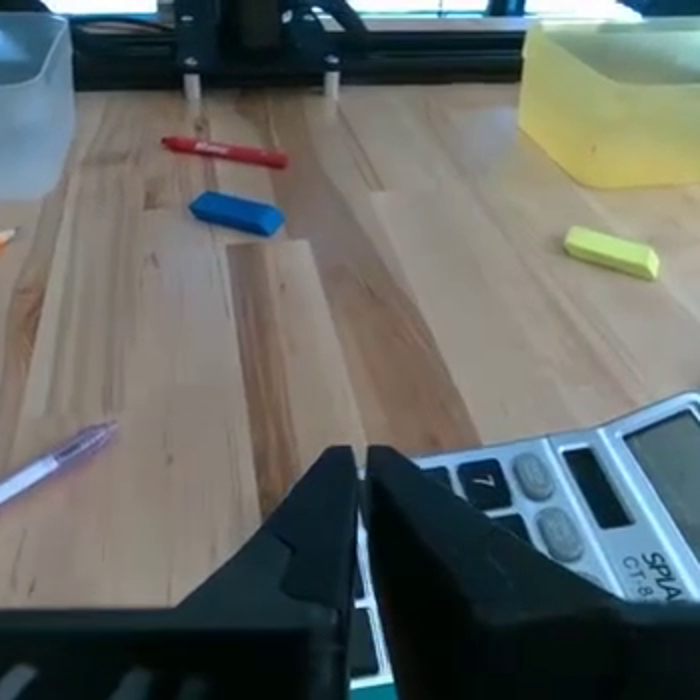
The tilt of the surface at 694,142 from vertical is 4°.
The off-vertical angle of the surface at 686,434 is 60°.
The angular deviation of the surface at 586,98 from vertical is 8°.
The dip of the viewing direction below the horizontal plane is 42°.
